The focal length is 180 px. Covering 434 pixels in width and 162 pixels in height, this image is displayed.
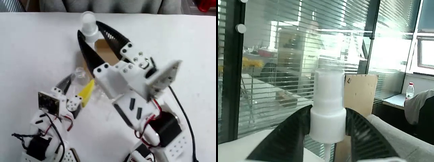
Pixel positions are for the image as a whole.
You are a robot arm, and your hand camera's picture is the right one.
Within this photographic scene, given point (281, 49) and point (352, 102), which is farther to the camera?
point (352, 102)

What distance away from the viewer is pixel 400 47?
1654mm

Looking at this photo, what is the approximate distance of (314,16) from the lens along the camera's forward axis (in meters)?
0.88

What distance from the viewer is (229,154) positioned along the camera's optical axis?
0.63 meters

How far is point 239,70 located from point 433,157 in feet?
2.16

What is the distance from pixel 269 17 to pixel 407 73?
1.68 m

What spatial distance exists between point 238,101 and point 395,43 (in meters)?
1.33

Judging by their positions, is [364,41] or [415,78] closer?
[364,41]

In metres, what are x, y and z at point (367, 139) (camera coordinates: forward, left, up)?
(0.094, -0.022, -0.031)

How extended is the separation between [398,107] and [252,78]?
1.19m

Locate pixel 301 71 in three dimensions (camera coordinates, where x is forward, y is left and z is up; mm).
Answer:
(897, 119, 48)

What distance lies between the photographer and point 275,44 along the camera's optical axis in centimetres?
76.5

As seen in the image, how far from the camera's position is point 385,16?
1337 millimetres

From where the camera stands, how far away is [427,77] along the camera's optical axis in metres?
1.87

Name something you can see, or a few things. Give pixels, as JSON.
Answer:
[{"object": "thin dip tube", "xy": [326, 150]}]

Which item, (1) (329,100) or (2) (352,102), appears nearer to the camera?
(1) (329,100)

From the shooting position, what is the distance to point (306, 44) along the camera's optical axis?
0.88 m

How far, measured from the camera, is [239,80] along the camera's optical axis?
679 millimetres
